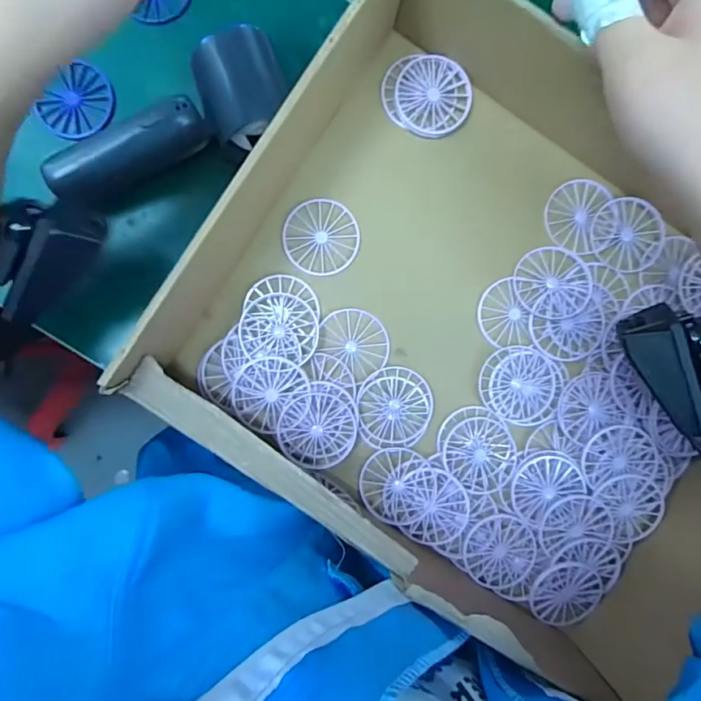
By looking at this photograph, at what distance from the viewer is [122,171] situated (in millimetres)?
301

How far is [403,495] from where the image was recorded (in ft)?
1.046

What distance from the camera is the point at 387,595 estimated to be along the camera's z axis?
0.242 meters

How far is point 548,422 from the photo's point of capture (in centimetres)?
32.4

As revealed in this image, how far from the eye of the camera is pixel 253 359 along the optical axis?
310mm

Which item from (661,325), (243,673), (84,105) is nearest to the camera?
(243,673)

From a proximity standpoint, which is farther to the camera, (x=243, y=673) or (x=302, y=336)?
(x=302, y=336)

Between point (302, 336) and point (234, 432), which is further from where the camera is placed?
point (302, 336)

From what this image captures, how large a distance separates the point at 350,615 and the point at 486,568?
150 mm

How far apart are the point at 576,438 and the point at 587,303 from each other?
0.092 m

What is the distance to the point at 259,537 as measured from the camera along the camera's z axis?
248mm

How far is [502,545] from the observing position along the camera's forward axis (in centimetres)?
32.2

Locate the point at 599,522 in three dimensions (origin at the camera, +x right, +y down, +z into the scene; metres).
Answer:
(0.169, 0.117, 0.322)

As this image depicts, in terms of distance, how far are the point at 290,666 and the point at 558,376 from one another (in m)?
0.245

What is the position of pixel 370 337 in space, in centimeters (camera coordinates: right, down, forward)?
(1.3, -0.9, 32.2)

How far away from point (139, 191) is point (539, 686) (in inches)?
14.75

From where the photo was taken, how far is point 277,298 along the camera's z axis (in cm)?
31.5

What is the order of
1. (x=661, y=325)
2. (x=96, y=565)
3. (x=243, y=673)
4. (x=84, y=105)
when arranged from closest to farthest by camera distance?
(x=243, y=673)
(x=96, y=565)
(x=661, y=325)
(x=84, y=105)

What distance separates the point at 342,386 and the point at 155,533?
0.476 ft

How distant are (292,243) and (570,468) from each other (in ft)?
0.793

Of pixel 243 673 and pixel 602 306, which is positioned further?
pixel 602 306

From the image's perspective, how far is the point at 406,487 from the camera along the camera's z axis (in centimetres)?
31.9

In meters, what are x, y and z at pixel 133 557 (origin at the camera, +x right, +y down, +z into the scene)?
(-0.091, 0.087, 0.199)
